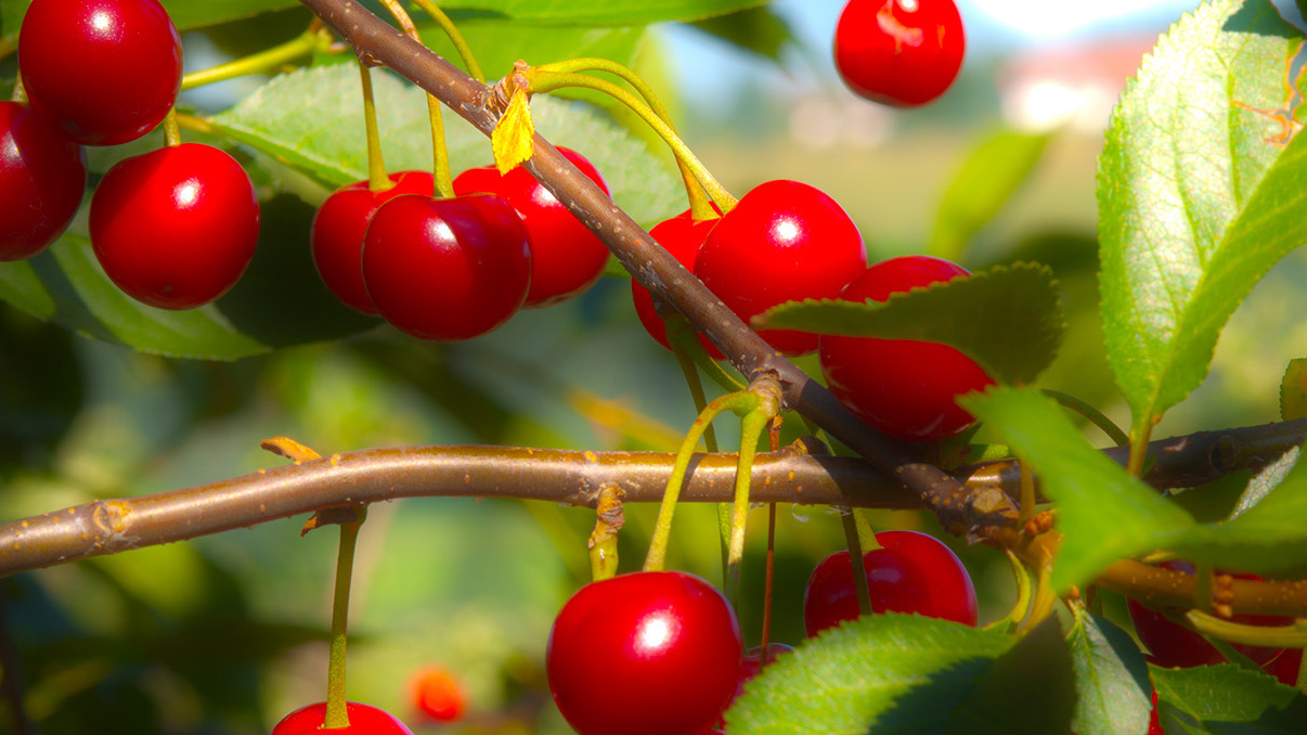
1. depth of the shaded leaf at (953, 318)
A) 15.2 cm
B) 7.2 cm
C) 1.6 cm
D) 3.4 cm
A
2. What's the distance from my viewpoint to the red cherry at (645, 659)?
A) 7.8 cm
B) 16.1 cm
C) 3.7 cm
B
3. So how far away from us is the cherry cluster at (822, 268) in this picture?
A) 8.9 cm
B) 18.5 cm
C) 38.4 cm
D) 4.3 cm
B
4. whether the spot at pixel (647, 616) is farther from the viewer than the cherry stem at (341, 622)
A) Yes
B) No
B
5. Distance from camera to the spot at pixel (1270, 194): does it exceed 30 cm?
A) No
B) Yes
A
6. Is the camera more than 10 cm away from the spot at pixel (905, 36)?
A) Yes
B) No
A
7. At what distance from the camera does the spot at pixel (1253, 182) appear?
A) 37.8 cm
B) 17.3 cm
B
